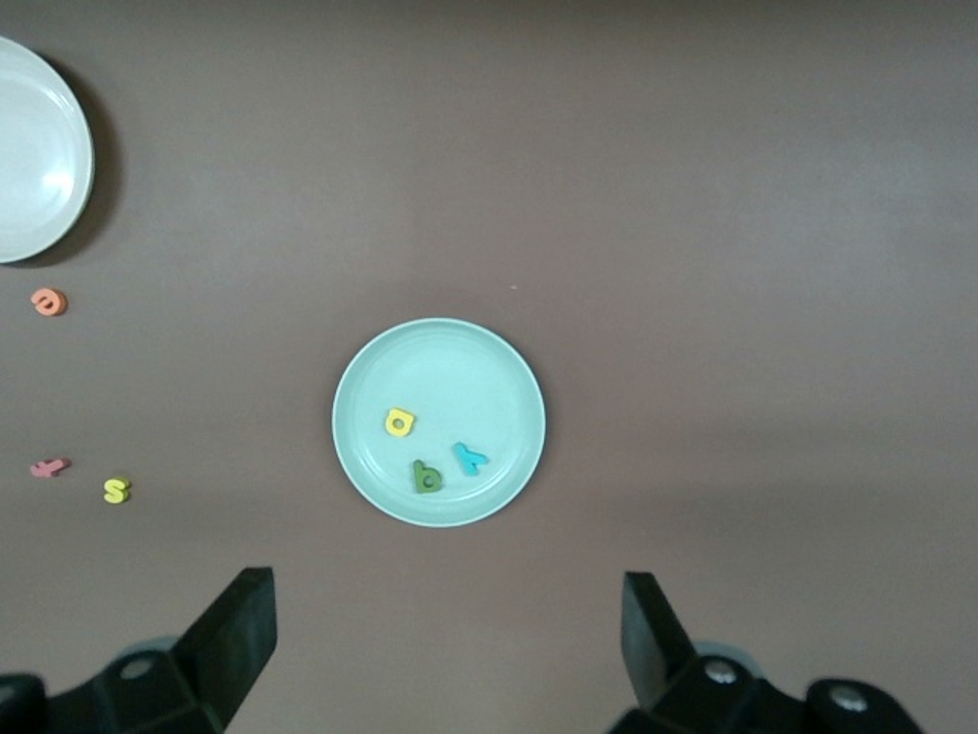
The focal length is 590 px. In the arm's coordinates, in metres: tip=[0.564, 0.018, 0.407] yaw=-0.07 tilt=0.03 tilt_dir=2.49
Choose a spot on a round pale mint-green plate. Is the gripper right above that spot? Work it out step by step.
Round pale mint-green plate: at (466, 386)
Spot straight below the gripper: (489, 390)
Error right in the image ≈ -0.022 m
Error up in the image ≈ 0.004 m
Image right, in the arm's axes = (cos(yaw), sin(yaw)) = (cos(-0.07), sin(-0.07)) = (0.998, -0.070)
Image up, in the arm's axes = (-sin(yaw), cos(yaw)) = (0.070, 0.998)
Move = error right × image right + error up × image up = -0.022 × (0.998, -0.070) + 0.004 × (0.070, 0.998) = (-0.022, 0.006) m
Target = tip + move = (0.564, 0.018) + (-0.022, 0.006) = (0.542, 0.024) m
Distance to move = √((-0.022)² + 0.006²) = 0.023 m
Lined up (within 0.02 m)? 0.023 ≥ 0.02, so no
